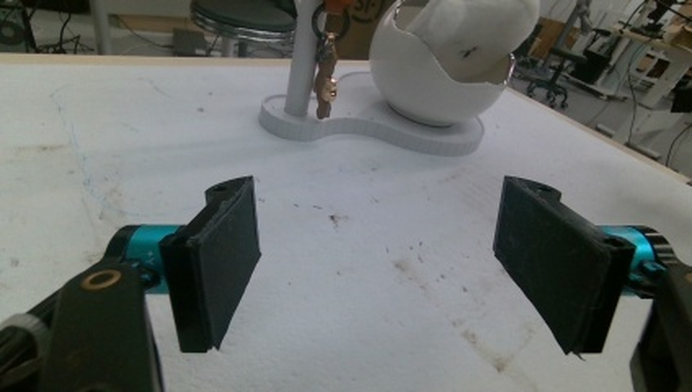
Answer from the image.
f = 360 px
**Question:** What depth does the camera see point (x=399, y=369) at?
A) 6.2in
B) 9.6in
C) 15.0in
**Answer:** A)

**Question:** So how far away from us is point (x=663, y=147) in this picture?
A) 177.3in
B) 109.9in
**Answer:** B)

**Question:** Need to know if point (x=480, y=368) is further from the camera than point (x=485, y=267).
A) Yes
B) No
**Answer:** B)

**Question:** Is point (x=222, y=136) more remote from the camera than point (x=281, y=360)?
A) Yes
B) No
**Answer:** A)

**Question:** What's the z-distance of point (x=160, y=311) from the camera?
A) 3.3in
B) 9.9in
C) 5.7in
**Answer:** C)

